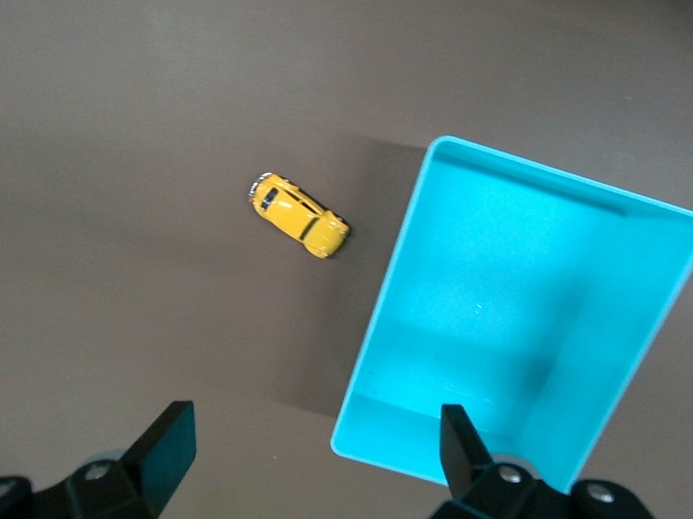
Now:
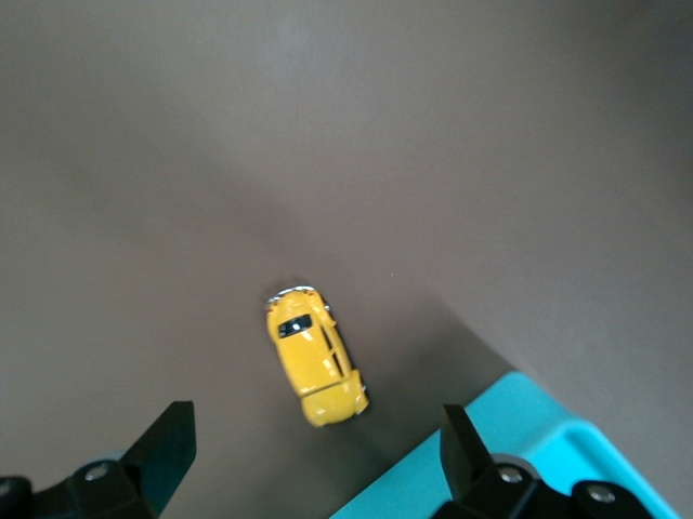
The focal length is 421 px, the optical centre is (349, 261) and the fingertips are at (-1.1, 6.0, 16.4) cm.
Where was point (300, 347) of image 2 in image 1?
[281, 210]
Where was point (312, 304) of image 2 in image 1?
[274, 182]
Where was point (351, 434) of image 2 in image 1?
[350, 255]
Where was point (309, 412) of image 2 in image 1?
[313, 250]
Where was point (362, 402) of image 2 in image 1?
[341, 226]
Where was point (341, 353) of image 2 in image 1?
[310, 202]
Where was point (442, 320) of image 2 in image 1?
[364, 146]
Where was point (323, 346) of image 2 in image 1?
[294, 202]
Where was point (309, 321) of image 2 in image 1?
[276, 191]
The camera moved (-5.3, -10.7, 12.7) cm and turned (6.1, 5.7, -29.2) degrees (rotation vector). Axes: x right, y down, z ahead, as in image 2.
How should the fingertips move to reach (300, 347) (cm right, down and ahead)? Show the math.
Match in image 1: (281, 210)
Lens distortion: small
Without the rotation = (281, 210) rotated by (-6.1, -5.7, 29.2) degrees = (263, 215)
Parallax in y = 215 - 347 = -132 px
Pixels from centre = 215 - 261 = -46 px
Depth = (focal length × move down - pixels from centre × move ahead) / parallax = (421 × (-10.7) - (-46) × 12.7) / (-132) = (-4504.7 - (-584.2)) / (-132) = -3920.5 / (-132) = 29.7 cm
Right of the camera = (x - centre x) × depth / focal length = (300 - 349) × 29.7 / 421 = -3.5 cm
Down from the camera = (y - centre y) × depth / focal length = (347 - 261) × 29.7 / 421 = 6.1 cm
Offset = (right, down, depth) - fingertips = (-3.5, 6.1, 29.7) - (-1.1, 6.0, 16.4) = (-2.4, 0.1, 13.3) cm
Between the fingers? no
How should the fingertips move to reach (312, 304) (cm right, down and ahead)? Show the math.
Match in image 1: (274, 182)
Lens distortion: small
Without the rotation = (274, 182) rotated by (-6.1, -5.7, 29.2) degrees = (271, 188)
Parallax in y = 188 - 304 = -116 px
Pixels from centre = 188 - 261 = -73 px
Depth = (focal length × move down - pixels from centre × move ahead) / parallax = (421 × (-10.7) - (-73) × 12.7) / (-116) = (-4504.7 - (-927.1)) / (-116) = -3577.6 / (-116) = 30.8 cm
Right of the camera = (x - centre x) × depth / focal length = (312 - 349) × 30.8 / 421 = -2.7 cm
Down from the camera = (y - centre y) × depth / focal length = (304 - 261) × 30.8 / 421 = 3.1 cm
Offset = (right, down, depth) - fingertips = (-2.7, 3.1, 30.8) - (-1.1, 6.0, 16.4) = (-1.6, -2.9, 14.4) cm
Between the fingers? no
